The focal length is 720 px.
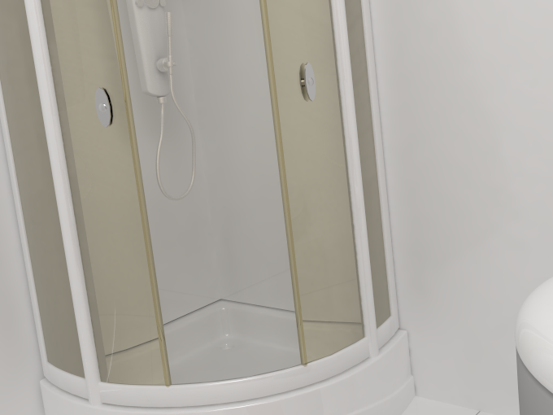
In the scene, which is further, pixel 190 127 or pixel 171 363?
pixel 171 363

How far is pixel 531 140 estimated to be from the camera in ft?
6.84

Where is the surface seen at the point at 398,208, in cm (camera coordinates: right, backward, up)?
(40, -242, 0)

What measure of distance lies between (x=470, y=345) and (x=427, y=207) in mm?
464

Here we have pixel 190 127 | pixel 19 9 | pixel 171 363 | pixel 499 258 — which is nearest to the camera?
pixel 19 9

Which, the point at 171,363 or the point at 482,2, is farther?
the point at 171,363

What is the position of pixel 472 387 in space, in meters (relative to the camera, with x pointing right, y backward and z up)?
(0.63, -2.39, -0.58)

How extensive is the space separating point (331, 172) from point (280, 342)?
0.93 meters

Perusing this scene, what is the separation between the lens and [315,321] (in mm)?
2143

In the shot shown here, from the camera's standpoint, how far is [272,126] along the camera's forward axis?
2671 millimetres

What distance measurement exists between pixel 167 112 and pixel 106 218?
0.86 meters

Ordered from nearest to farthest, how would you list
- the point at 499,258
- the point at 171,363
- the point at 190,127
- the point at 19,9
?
the point at 19,9, the point at 499,258, the point at 190,127, the point at 171,363

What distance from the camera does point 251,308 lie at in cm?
291

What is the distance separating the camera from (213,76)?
2.81m

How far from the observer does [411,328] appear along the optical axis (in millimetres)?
2491

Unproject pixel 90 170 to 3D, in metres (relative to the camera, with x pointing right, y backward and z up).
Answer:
(-0.52, -2.02, 0.10)

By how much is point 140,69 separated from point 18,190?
59cm

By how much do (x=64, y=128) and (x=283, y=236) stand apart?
1022 mm

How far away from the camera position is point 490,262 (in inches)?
88.6

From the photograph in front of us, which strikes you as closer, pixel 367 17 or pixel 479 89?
pixel 479 89

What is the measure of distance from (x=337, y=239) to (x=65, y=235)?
80 centimetres

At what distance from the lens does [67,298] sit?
2176 mm

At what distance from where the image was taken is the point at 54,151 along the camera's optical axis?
2031 millimetres
